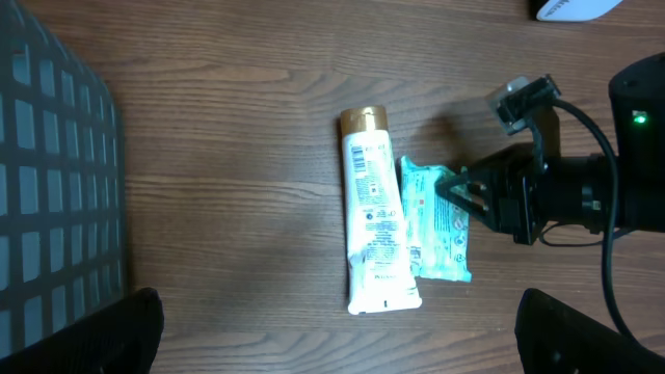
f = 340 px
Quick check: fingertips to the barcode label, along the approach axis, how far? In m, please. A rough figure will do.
0.24

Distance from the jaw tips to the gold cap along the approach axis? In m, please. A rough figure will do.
0.26

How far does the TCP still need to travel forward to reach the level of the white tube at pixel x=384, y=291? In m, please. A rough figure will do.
0.19

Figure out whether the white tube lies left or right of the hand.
right

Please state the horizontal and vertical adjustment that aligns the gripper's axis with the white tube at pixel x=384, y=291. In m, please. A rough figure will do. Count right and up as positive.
[0.05, -0.17]

